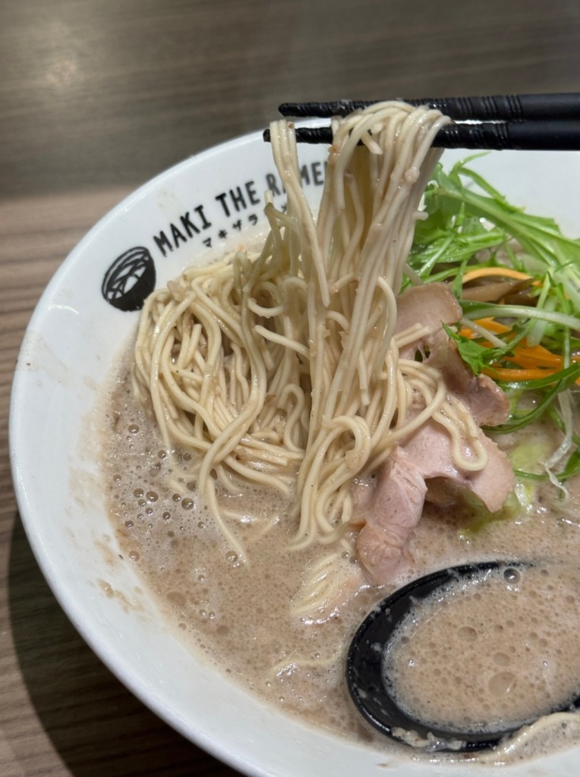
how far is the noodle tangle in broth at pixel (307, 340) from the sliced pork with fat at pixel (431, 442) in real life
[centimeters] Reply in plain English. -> About 4.6 centimetres, straight-line.
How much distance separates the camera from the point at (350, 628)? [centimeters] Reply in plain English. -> It's 23.7 centimetres away.
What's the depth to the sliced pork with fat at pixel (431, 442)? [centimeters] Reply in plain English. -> That's 25.5 centimetres.
